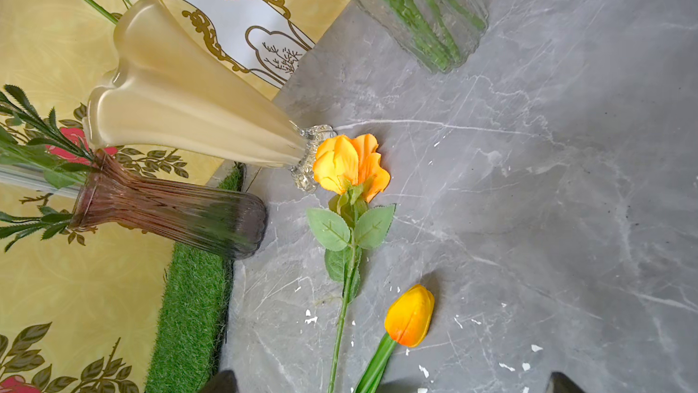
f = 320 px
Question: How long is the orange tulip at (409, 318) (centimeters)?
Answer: around 4.4 centimeters

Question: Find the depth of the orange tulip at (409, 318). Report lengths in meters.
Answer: around 0.239 meters

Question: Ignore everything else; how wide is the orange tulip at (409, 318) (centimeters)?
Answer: around 3.1 centimeters

